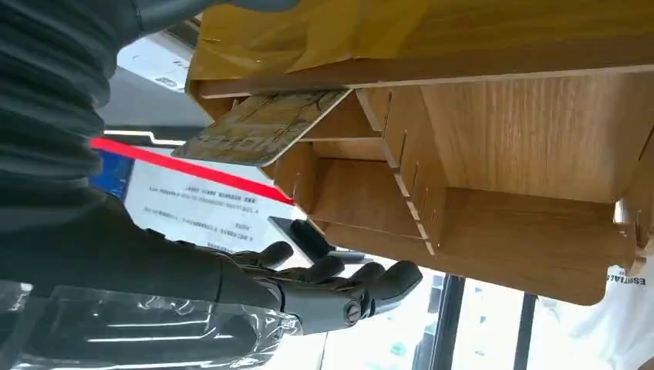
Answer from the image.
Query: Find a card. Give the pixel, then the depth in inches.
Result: column 263, row 127, 4.7 inches
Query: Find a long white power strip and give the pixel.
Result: I can't answer that: there isn't a long white power strip in the photo.
